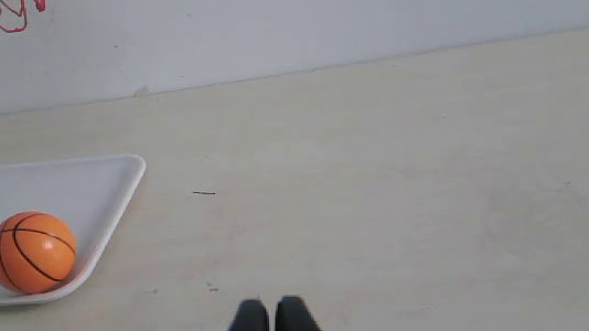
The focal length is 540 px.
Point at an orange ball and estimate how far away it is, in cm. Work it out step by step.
Location: (31, 254)
Edges: (31, 212), (31, 292)
Size in pixels = 292 − 212 = 80 px
Real size ≈ 5.7 cm
Distance = focal length × real size ÷ size in pixels = 540 × 5.7 ÷ 80 = 38.5 cm
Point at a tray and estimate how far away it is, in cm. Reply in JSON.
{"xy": [87, 192], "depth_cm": 51.4}
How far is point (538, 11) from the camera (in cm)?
61.4
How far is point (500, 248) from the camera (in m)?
0.369
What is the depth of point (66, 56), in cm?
66.3
